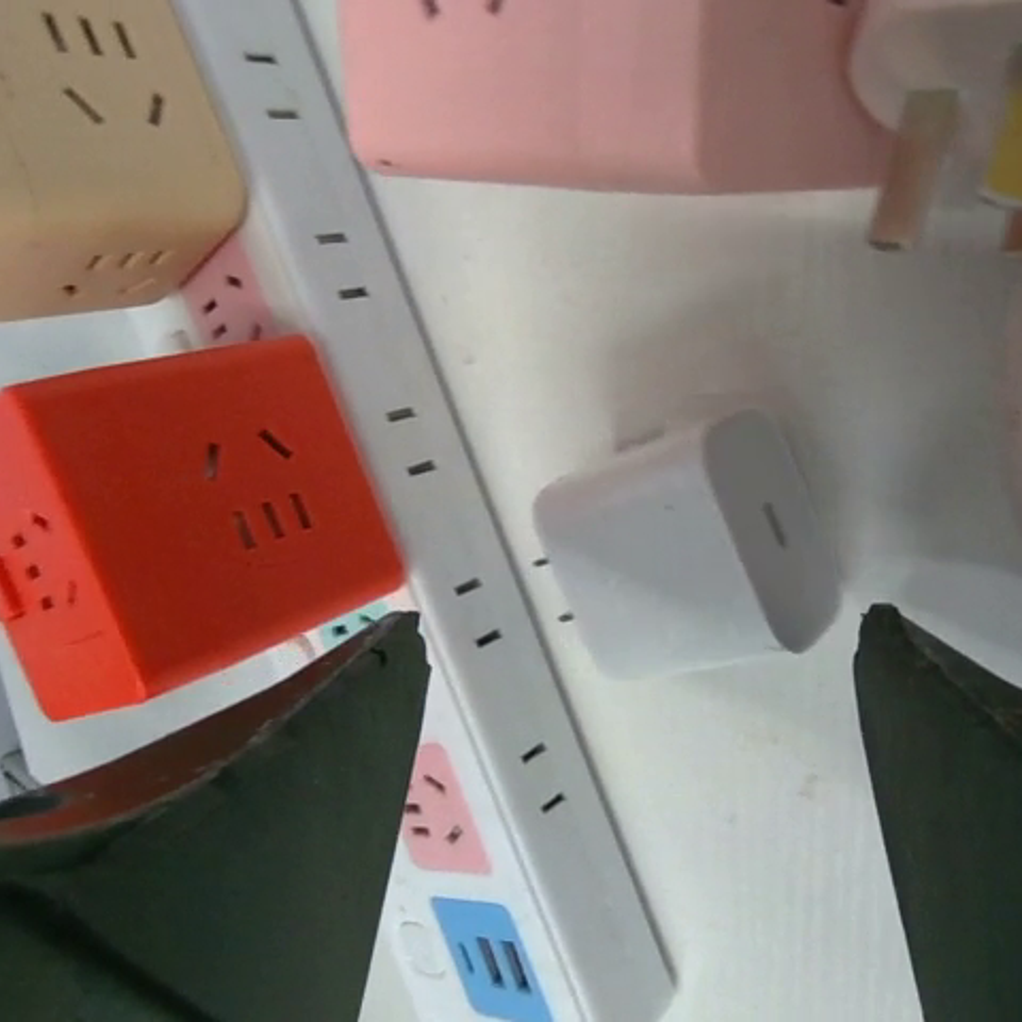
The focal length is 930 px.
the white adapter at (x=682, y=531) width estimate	48 mm
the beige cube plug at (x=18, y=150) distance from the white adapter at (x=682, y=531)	133 mm
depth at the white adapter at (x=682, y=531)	153 mm
